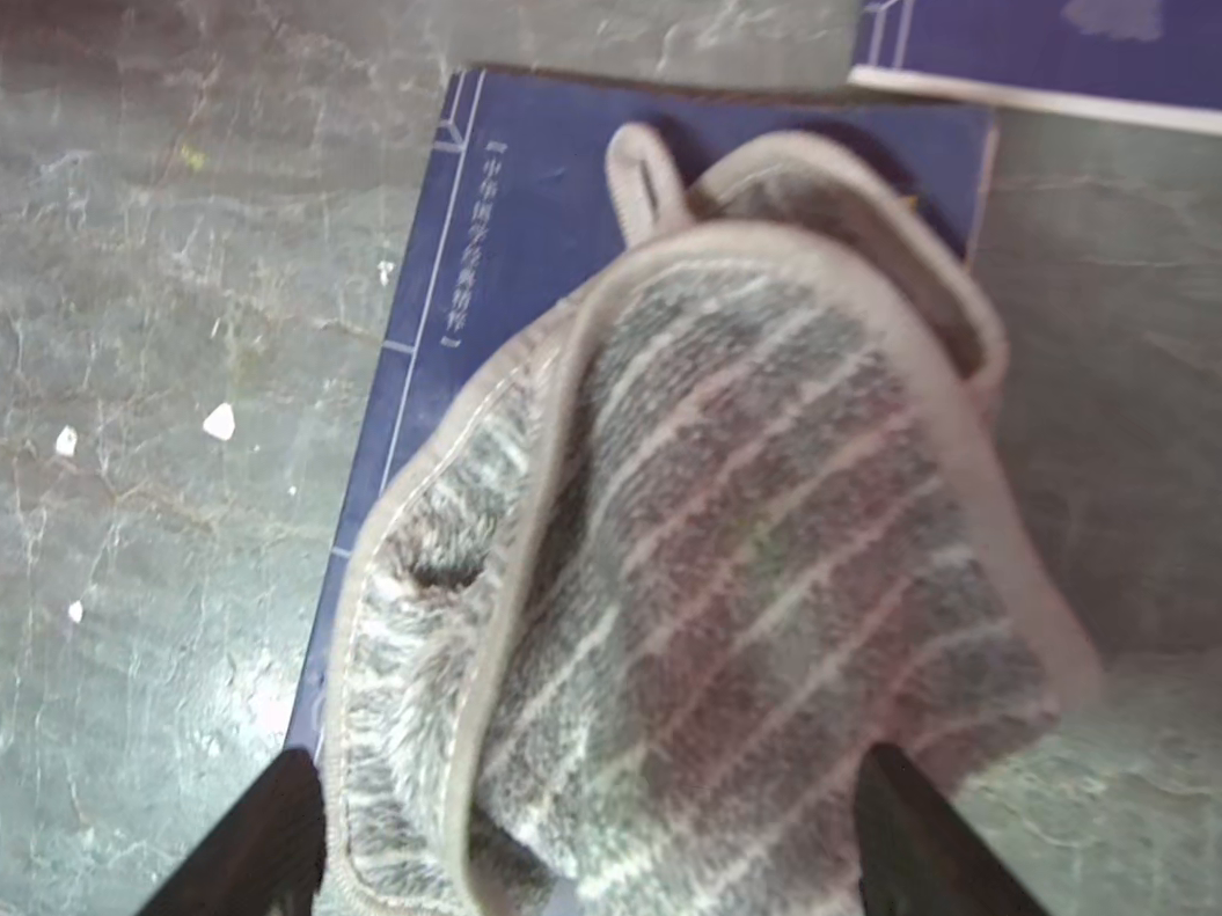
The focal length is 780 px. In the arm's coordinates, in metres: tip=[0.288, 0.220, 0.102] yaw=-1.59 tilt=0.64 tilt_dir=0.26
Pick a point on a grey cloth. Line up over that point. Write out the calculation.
Grey cloth: pixel (689, 574)
Where the gripper would land: (637, 714)
Error right in the picture ≈ 0.010 m
Error up in the picture ≈ 0.022 m
Picture right, in the arm's axes = (cos(yaw), sin(yaw)) = (cos(-1.59), sin(-1.59)) = (-0.019, -1.000)
Picture up, in the arm's axes = (-sin(yaw), cos(yaw)) = (1.000, -0.019)
Move = error right × picture right + error up × picture up = 0.010 × (-0.019, -1.000) + 0.022 × (1.000, -0.019) = (0.022, -0.010) m
Target = tip + move = (0.288, 0.220) + (0.022, -0.010) = (0.310, 0.210) m
Distance to move = √(0.022² + (-0.010)²) = 0.024 m
Lined up to begin with (within 0.02 m)? 0.024 ≥ 0.02, so no
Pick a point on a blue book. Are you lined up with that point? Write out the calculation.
Blue book: pixel (521, 215)
Where the gripper would land: (637, 714)
Error right in the picture ≈ -0.034 m
Error up in the picture ≈ 0.097 m
Picture right, in the arm's axes = (cos(yaw), sin(yaw)) = (cos(-1.59), sin(-1.59)) = (-0.019, -1.000)
Picture up, in the arm's axes = (-sin(yaw), cos(yaw)) = (1.000, -0.019)
Move = error right × picture right + error up × picture up = -0.034 × (-0.019, -1.000) + 0.097 × (1.000, -0.019) = (0.098, 0.032) m
Target = tip + move = (0.288, 0.220) + (0.098, 0.032) = (0.386, 0.252) m
Distance to move = √(0.098² + 0.032²) = 0.103 m
Lined up (within 0.02 m)? 0.103 ≥ 0.02, so no
